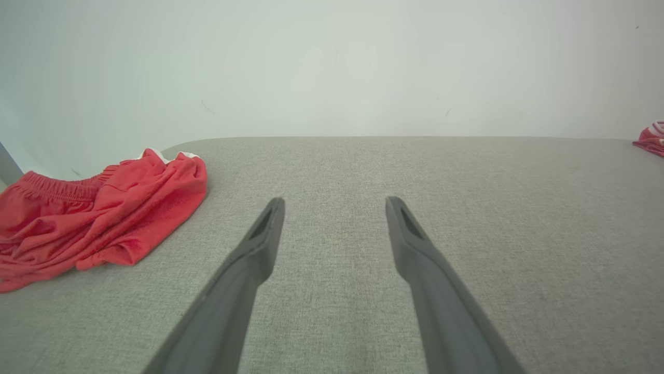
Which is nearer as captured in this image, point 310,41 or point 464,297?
point 464,297

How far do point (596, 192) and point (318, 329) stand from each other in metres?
0.355

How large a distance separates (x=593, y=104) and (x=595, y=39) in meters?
0.149

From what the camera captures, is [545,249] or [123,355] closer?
[123,355]

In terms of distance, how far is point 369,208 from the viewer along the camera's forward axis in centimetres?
26.8

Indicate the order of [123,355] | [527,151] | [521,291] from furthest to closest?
1. [527,151]
2. [521,291]
3. [123,355]

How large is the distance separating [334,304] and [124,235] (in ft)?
0.675

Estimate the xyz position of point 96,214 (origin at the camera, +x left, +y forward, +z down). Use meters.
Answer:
(0.212, 0.220, 0.014)

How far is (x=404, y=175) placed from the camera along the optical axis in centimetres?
31.9

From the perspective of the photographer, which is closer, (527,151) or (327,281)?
(327,281)

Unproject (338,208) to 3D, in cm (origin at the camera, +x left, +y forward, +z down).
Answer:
(-0.8, 27.1, 1.0)

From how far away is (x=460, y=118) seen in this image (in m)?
0.603

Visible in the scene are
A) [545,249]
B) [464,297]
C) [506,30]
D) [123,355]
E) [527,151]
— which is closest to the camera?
[464,297]

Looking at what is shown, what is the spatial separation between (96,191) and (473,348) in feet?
1.116

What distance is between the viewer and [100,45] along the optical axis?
53.8 centimetres

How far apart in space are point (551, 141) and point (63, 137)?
114.6 cm

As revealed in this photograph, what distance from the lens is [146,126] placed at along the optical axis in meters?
0.633

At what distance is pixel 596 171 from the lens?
0.327 m

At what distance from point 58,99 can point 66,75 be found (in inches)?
2.96

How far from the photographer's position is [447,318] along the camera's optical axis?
0.063 m

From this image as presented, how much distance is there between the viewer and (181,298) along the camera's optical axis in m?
0.199

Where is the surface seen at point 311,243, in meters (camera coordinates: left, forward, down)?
(0.019, 0.235, 0.042)

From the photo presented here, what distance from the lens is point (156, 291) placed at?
0.669 feet
